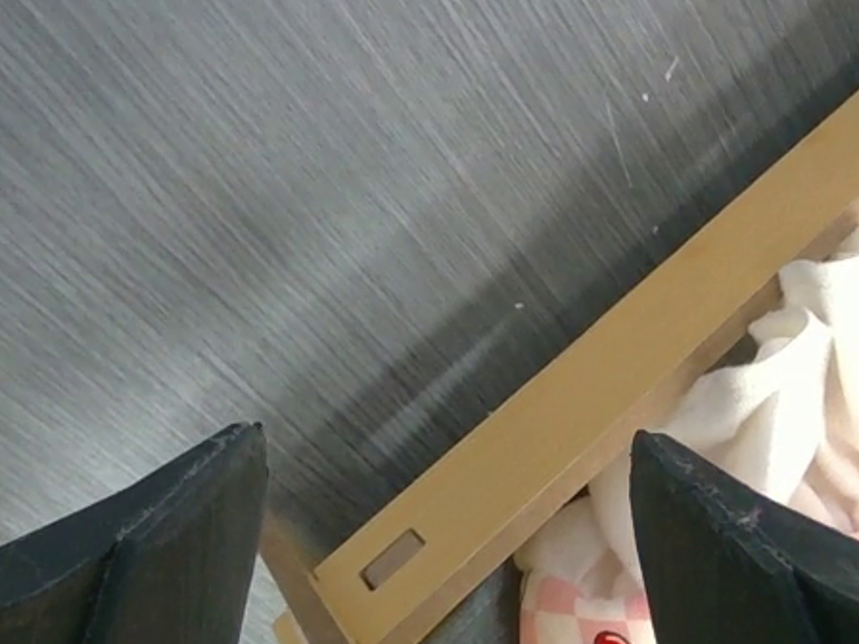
Side offset from my fingertips to the side rail at column 608, row 393? Right by 0.048 m
Along the gripper's forward direction, how far do the fingertips have left to the side rail at column 608, row 393? Approximately 0.068 m
